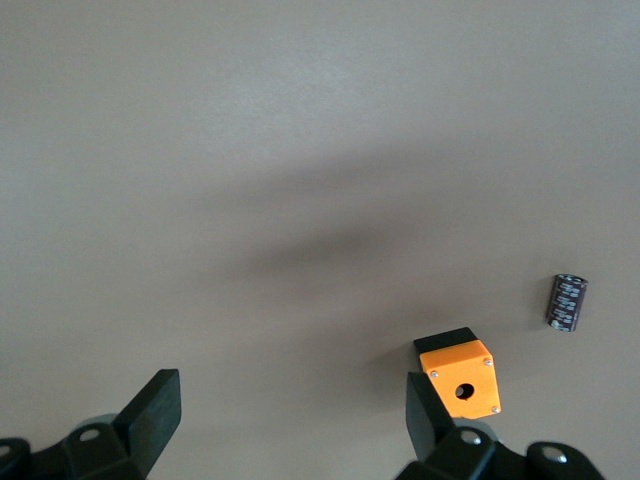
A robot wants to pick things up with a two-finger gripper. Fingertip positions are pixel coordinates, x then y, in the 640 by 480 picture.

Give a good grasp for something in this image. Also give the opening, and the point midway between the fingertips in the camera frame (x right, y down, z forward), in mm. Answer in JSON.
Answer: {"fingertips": [[539, 290], [585, 299]], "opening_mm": 59, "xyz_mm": [283, 63, 453]}

